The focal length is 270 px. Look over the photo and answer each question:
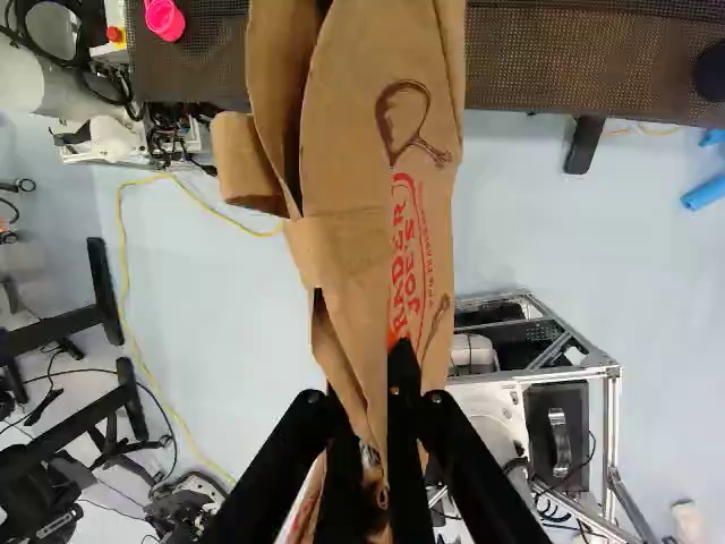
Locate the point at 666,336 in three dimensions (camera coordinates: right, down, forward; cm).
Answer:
(111.9, 19.5, 100.5)

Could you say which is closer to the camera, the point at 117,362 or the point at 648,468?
the point at 648,468

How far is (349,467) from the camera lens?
0.311 feet

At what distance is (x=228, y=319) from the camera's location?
137.5 cm

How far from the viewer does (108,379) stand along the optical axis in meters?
1.609

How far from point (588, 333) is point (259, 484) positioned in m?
1.322

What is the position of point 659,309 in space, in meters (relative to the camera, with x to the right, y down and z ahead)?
(1.069, 0.093, 0.987)

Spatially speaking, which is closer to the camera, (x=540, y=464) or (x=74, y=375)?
(x=540, y=464)

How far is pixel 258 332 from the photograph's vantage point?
1.365 meters

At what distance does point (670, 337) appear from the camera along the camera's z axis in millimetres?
1004

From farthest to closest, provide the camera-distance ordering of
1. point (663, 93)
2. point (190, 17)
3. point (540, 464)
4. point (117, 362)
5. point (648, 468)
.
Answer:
point (117, 362)
point (648, 468)
point (540, 464)
point (190, 17)
point (663, 93)

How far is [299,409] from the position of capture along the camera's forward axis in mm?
118

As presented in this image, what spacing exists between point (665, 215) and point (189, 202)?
1.902 m

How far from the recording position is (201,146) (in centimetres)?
71.1

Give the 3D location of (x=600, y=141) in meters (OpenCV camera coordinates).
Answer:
(0.758, -0.484, 0.885)

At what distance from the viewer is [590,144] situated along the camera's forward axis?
866mm

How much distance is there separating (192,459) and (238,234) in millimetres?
1532

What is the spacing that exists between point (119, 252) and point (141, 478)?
1638 mm

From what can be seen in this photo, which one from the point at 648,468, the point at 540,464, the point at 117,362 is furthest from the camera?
the point at 117,362

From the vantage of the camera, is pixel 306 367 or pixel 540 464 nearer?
pixel 540 464

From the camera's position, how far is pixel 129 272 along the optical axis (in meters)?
1.405

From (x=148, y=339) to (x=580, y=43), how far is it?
2.025 m

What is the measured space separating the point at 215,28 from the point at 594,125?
1043 mm
